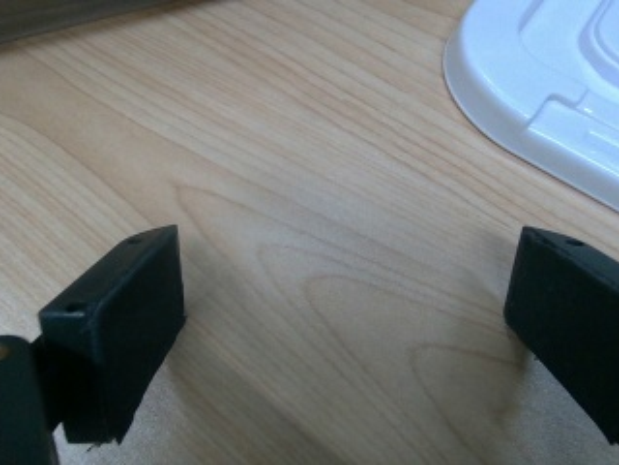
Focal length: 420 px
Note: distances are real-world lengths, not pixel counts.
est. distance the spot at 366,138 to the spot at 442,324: 2.3 inches
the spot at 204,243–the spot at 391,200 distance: 2.1 inches
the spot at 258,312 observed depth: 4.0 inches
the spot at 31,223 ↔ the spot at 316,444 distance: 3.7 inches
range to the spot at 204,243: 4.4 inches
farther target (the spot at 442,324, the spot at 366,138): the spot at 366,138
